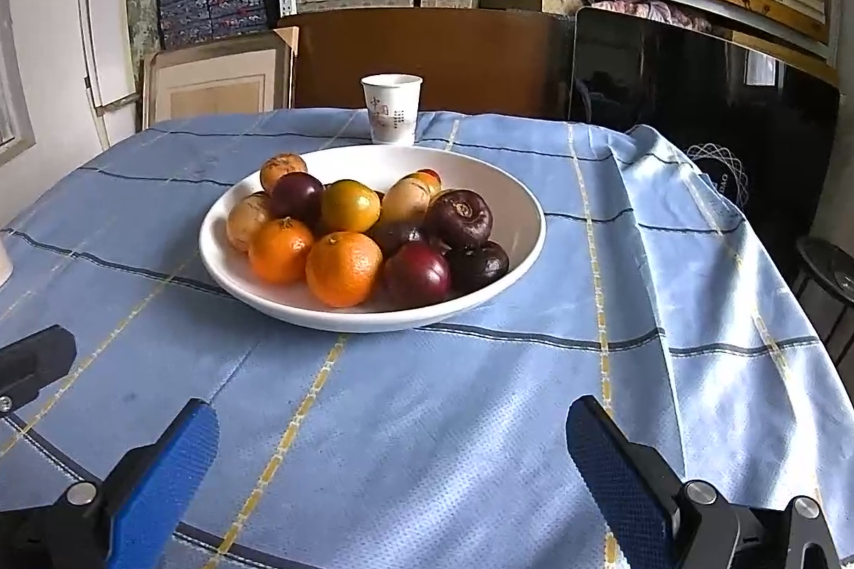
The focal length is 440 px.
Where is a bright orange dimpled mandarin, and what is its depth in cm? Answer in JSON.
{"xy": [278, 248], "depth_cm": 27.5}
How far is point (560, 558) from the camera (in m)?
0.15
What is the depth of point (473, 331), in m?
0.27
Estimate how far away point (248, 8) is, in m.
1.30
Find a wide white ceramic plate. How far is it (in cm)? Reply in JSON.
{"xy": [377, 165], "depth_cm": 42.2}
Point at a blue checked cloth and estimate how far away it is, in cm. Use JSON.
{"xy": [405, 514], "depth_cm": 17.4}
